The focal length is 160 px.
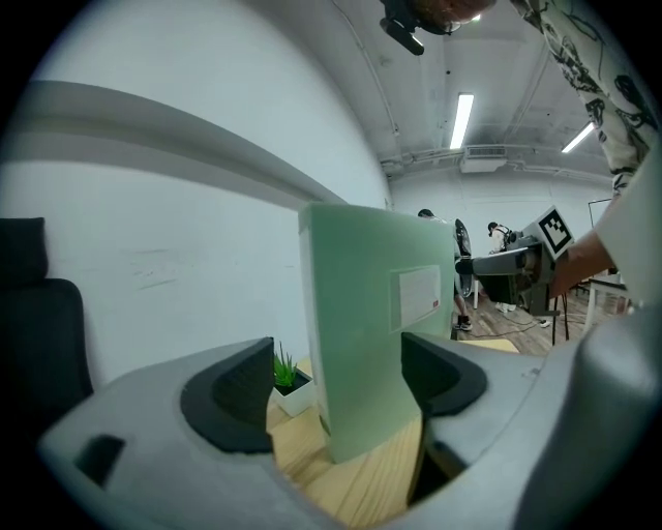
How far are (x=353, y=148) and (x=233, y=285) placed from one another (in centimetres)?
176.6

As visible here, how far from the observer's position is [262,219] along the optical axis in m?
0.710

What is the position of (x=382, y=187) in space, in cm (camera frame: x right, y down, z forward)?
(92.1, -144.3, 280.5)

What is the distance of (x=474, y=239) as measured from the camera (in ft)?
9.319

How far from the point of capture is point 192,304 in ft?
1.389

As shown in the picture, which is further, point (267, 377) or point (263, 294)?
point (263, 294)

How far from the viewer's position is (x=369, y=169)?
82.16 inches

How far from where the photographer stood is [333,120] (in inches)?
44.42

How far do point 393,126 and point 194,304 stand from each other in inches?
115.58

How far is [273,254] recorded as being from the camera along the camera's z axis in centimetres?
77.1

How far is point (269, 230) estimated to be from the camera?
751mm

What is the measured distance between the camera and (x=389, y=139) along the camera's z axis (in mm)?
2282

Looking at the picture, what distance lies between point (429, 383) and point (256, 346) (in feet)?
0.276

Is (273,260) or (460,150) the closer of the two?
(273,260)

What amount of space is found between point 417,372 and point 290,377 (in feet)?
0.859

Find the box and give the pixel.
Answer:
(372, 310)

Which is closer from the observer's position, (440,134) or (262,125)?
(262,125)

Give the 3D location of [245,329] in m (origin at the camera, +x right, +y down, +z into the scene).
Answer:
(-0.390, 0.297, 0.600)
